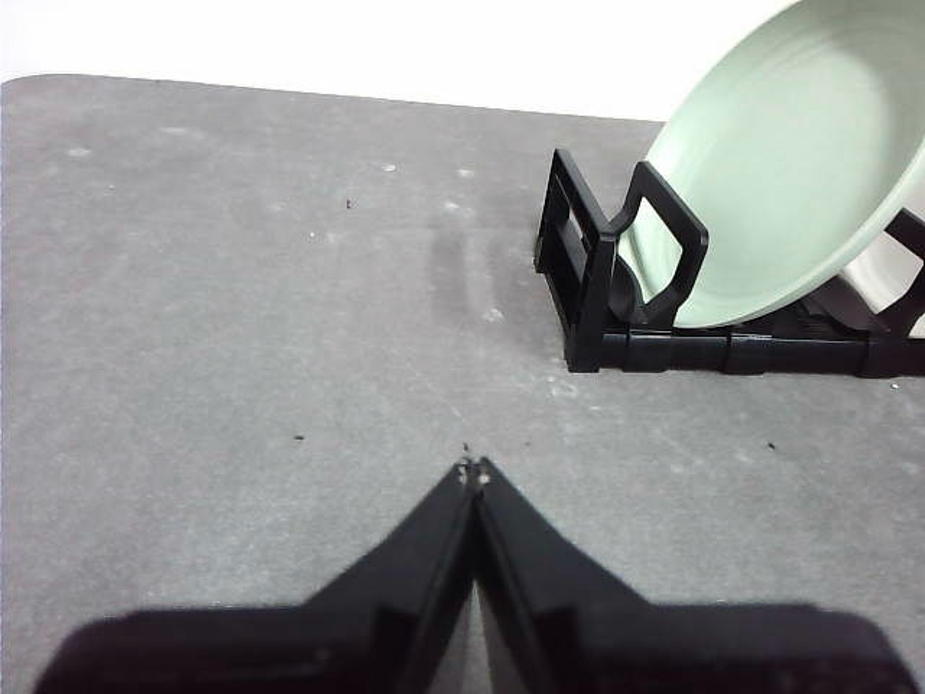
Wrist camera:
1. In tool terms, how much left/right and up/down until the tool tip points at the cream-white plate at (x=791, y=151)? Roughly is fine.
Right: 0.17 m, then up: 0.05 m
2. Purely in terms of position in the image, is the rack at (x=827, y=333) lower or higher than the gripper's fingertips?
Higher
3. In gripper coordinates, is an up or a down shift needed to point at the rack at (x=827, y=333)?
Down
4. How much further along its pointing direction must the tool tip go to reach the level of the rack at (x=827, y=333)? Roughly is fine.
0.24 m
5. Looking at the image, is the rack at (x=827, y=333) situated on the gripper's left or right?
Right
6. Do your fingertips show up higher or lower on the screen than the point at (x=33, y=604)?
Higher
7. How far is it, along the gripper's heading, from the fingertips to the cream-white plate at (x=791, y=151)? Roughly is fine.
0.25 m
